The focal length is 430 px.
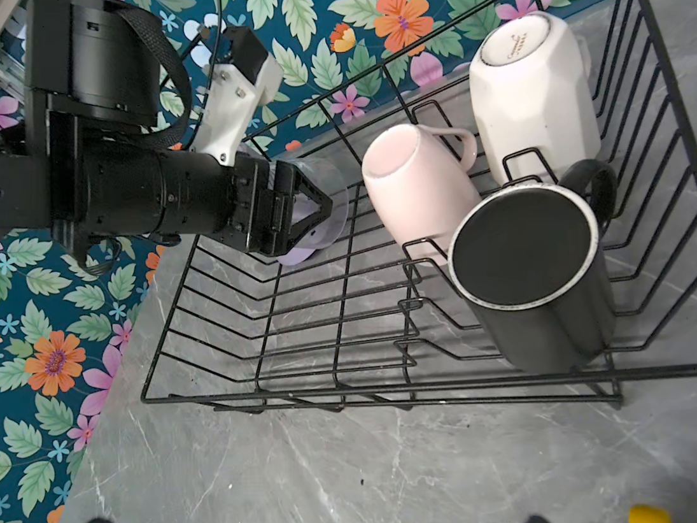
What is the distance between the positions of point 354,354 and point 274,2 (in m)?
0.437

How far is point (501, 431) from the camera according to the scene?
327mm

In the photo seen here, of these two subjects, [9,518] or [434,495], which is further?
[9,518]

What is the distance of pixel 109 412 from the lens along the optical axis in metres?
0.653

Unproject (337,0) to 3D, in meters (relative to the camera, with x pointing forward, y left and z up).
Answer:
(0.559, 0.017, 0.302)

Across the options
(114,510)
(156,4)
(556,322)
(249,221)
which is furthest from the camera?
(156,4)

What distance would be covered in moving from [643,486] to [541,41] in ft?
0.894

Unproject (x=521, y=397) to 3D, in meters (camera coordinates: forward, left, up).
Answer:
(0.329, -0.129, -0.097)

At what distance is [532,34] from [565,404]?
24.4cm

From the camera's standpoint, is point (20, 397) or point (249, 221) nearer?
point (249, 221)

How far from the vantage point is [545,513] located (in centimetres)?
28.7

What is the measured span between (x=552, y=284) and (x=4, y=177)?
288 mm

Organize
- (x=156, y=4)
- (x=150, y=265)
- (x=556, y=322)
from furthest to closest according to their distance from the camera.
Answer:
(x=150, y=265), (x=156, y=4), (x=556, y=322)

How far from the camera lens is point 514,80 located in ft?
1.020

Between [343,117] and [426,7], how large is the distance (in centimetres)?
19.1

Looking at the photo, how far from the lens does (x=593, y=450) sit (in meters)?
0.291

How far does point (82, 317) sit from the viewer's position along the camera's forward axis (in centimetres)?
75.5

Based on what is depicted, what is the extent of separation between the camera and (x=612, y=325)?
28.7 cm

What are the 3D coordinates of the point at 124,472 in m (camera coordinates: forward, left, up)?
(0.556, 0.314, -0.278)

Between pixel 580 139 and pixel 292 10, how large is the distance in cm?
40.5

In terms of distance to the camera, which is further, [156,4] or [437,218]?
[156,4]

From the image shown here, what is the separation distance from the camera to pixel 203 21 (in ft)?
1.987

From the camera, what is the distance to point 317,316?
0.494 meters
